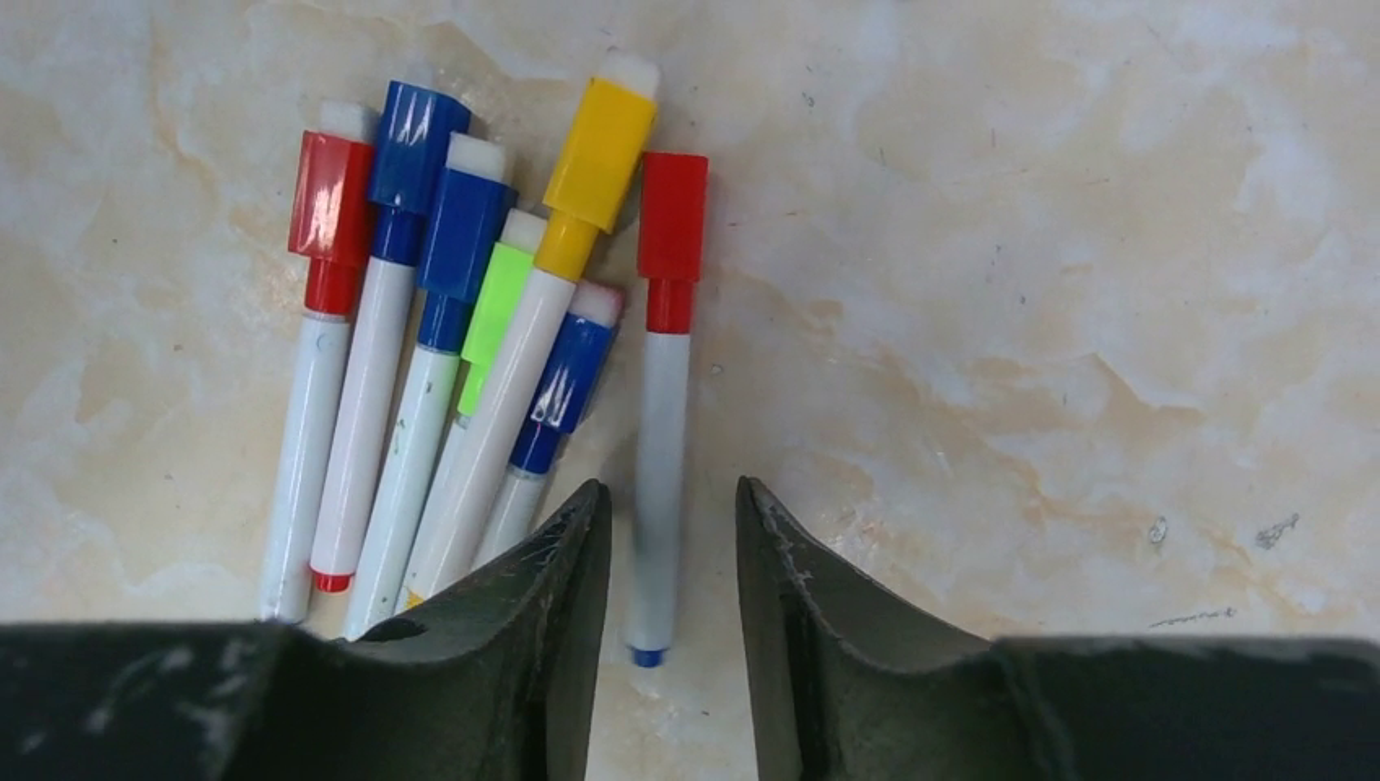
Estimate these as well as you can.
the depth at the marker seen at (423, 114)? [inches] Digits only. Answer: 5.1
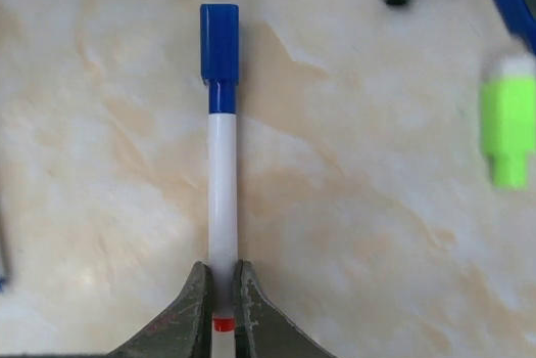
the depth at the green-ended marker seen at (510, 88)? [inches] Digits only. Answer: 5.4
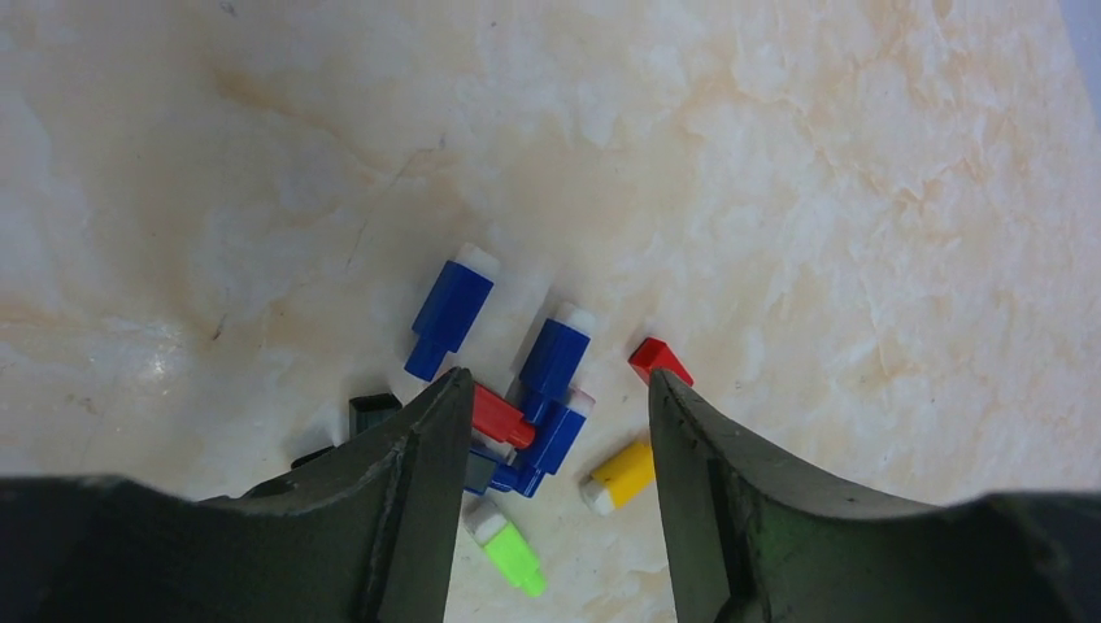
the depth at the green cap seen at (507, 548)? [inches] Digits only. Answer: 7.3
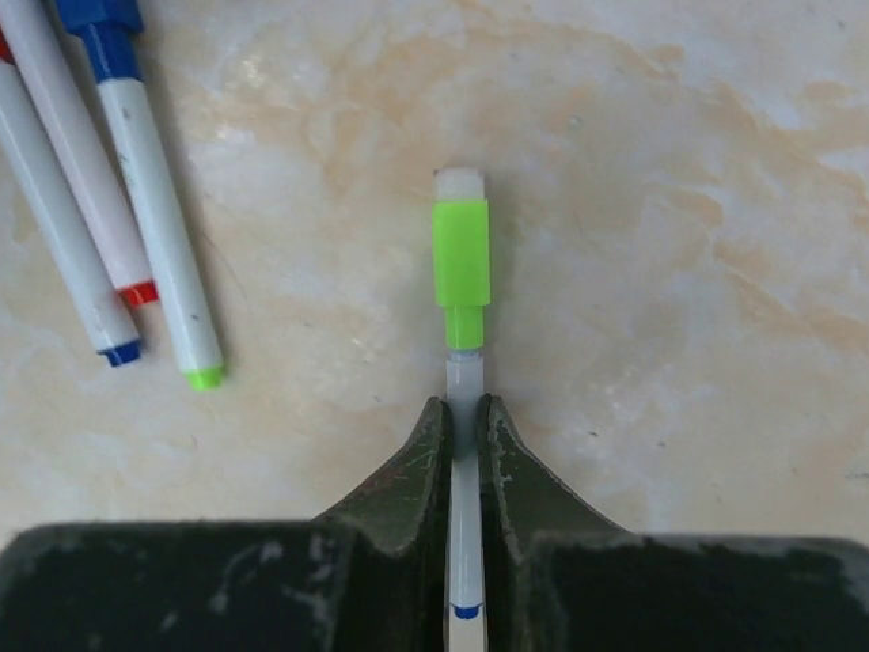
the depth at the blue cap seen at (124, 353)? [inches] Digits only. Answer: 5.6
